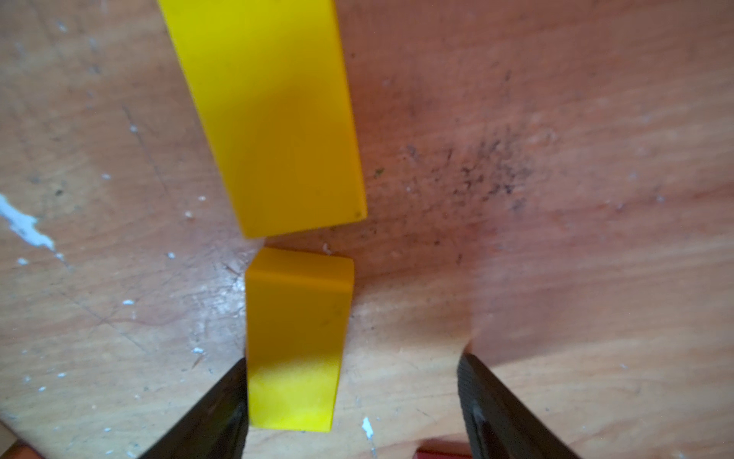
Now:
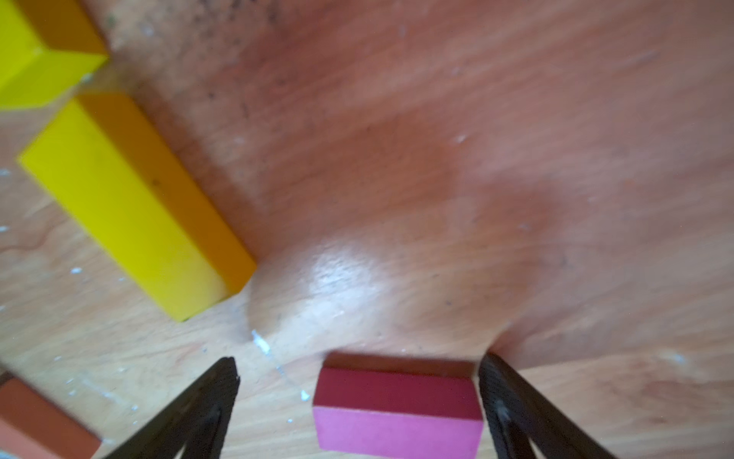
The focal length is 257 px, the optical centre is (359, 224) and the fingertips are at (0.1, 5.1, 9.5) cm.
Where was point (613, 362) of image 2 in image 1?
[639, 456]
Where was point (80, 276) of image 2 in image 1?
[198, 355]
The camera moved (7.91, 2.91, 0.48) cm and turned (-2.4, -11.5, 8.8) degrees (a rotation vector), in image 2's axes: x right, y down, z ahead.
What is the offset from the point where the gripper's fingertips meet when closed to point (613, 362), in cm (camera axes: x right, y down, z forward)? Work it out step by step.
Same point in image 1: (639, 456)
Lens distortion: small
With the camera's turn undone = (639, 456) rotated by (2.4, 11.5, -8.8) degrees = (816, 445)
Parallax in x = 816 - 613 = 203 px
Pixels from centre = 816 - 359 = 457 px
Depth = (focal length · move right - pixels from centre · move ahead) / parallax = (257 · 7.91 - 457 · 0.48) / 203 = (2032.87 - 219.36) / 203 = 1813.51 / 203 = 8.9 cm
Right of the camera ≈ 8.8 cm
Down from the camera ≈ 4.5 cm
From the fingertips = (right, down, depth) - fingertips = (8.8, 4.5, 8.9) - (0.1, 5.1, 9.5) = (8.7, -0.6, -0.6) cm
Between the fingers? no
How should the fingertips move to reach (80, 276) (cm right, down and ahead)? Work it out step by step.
Same point in image 1: (198, 355)
Lens distortion: small
With the camera's turn undone = (198, 355) rotated by (2.4, 11.5, -8.8) degrees = (283, 348)
Parallax in x = 283 - 80 = 203 px
Pixels from centre = 283 - 359 = -76 px
Depth = (focal length · move right - pixels from centre · move ahead) / parallax = (257 · 7.91 - (-76) · 0.48) / 203 = (2032.87 - (-36.48)) / 203 = 2069.35 / 203 = 10.2 cm
Right of the camera ≈ -11.1 cm
Down from the camera ≈ 1.9 cm
From the fingertips = (right, down, depth) - fingertips = (-11.1, 1.9, 10.2) - (0.1, 5.1, 9.5) = (-11.2, -3.2, 0.7) cm
Between the fingers? no
